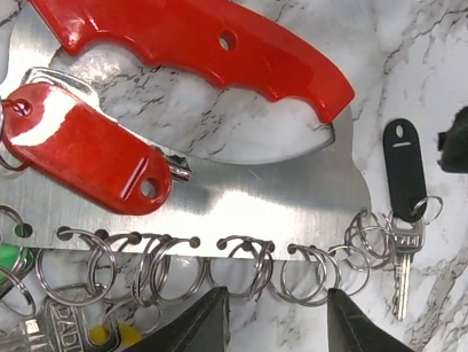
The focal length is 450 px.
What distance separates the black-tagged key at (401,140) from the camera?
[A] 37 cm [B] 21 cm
B
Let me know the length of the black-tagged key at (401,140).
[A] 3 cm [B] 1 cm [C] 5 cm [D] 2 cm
C
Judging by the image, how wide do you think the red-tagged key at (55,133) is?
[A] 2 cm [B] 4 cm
A
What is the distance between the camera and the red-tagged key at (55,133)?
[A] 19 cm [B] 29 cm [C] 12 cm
C
